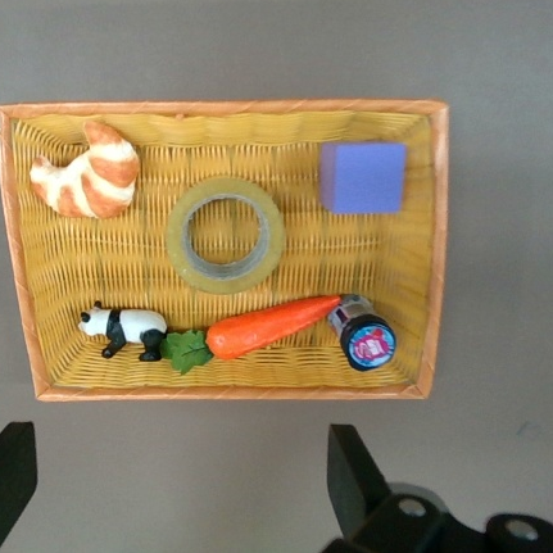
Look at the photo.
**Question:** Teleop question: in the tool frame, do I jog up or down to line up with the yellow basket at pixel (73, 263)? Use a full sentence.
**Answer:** To aim directly at the yellow basket at pixel (73, 263), the end effector must shift, in its own frame, up.

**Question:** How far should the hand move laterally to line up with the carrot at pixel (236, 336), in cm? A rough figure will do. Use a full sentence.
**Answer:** Taken left-right from the claw, the carrot at pixel (236, 336) is located 3 cm right.

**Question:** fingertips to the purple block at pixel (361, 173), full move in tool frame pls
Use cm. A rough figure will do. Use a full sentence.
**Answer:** In the gripper's frame, the offset from the fingertips to the purple block at pixel (361, 173) is 14 cm right, 12 cm up and 28 cm forward.

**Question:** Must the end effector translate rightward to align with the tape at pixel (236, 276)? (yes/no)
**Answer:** yes

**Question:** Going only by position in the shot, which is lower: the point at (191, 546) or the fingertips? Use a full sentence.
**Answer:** In the shot, the point at (191, 546) appears lower than the fingertips.

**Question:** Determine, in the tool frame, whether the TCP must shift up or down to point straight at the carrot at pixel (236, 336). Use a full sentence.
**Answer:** In the gripper's own frame, the vertical direction toward the carrot at pixel (236, 336) is down.

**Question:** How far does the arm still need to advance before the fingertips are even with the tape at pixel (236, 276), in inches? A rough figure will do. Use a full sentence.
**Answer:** Along the tool axis, the tape at pixel (236, 276) sits beyond the tool tip by 12 in.

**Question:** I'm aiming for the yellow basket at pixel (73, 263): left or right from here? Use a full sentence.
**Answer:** Relative to my fingers, the yellow basket at pixel (73, 263) is on my left.

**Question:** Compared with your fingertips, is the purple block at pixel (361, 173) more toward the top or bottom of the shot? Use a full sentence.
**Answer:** The purple block at pixel (361, 173) is closer to the top edge than the fingertips.

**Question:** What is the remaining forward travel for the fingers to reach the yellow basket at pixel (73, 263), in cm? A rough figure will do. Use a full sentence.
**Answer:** Along where the gripper points, the separation between its tips and the yellow basket at pixel (73, 263) is 36 cm.

